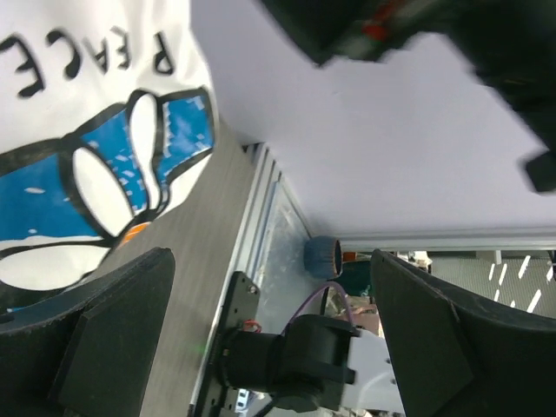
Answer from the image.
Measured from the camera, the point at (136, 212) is 218 millimetres away.
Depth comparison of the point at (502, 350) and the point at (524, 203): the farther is the point at (524, 203).
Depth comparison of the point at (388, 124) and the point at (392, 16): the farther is the point at (388, 124).
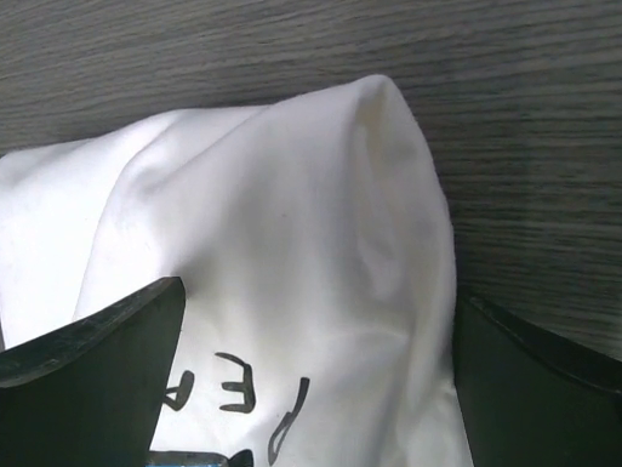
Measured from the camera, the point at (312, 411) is 134 millimetres away.
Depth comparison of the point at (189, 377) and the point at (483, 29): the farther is the point at (189, 377).
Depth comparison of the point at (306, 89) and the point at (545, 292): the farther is the point at (306, 89).
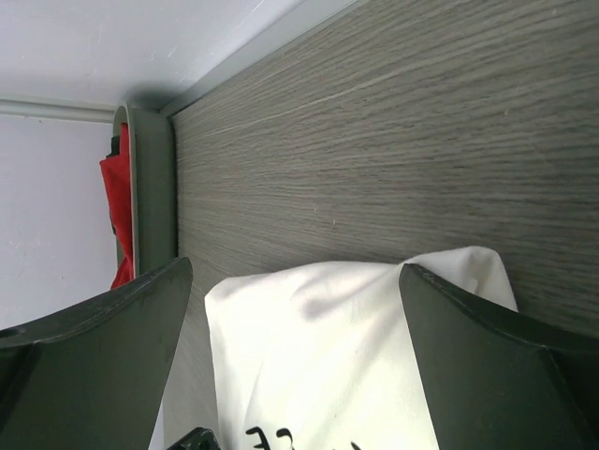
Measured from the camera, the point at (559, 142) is 110 millimetres away.
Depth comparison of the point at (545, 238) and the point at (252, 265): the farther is the point at (252, 265).
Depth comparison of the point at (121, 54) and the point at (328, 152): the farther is the point at (121, 54).
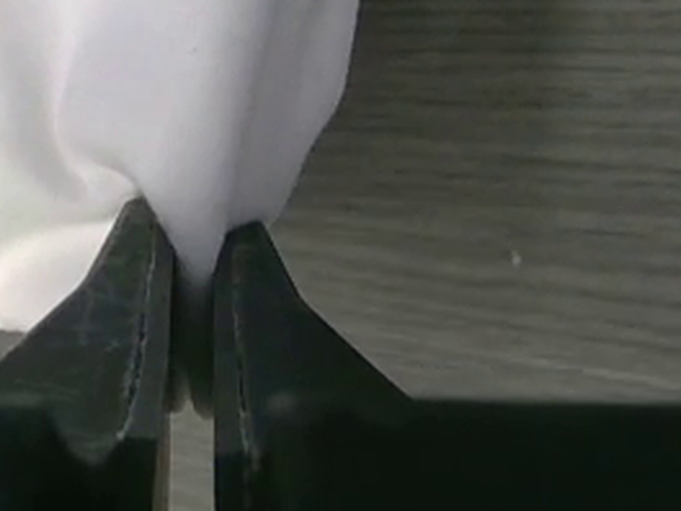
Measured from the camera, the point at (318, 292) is 190 millimetres away.
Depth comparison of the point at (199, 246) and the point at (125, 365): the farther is the point at (199, 246).
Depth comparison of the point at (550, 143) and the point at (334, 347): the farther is the point at (550, 143).
